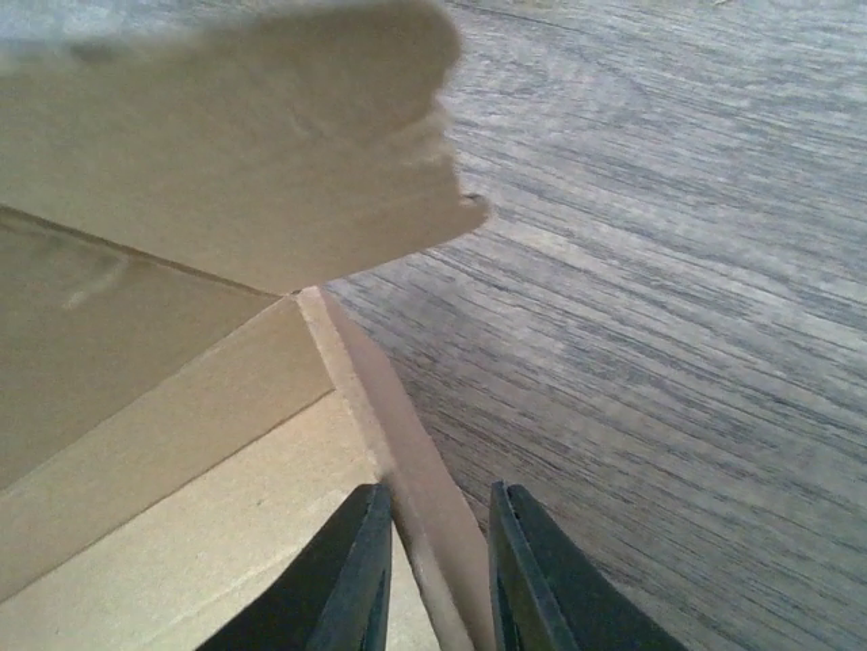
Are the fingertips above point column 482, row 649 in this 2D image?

Yep.

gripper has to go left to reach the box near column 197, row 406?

Yep.

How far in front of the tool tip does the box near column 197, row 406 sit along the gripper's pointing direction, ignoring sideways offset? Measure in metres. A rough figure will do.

Approximately 0.03 m.

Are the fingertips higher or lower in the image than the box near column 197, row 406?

Lower.

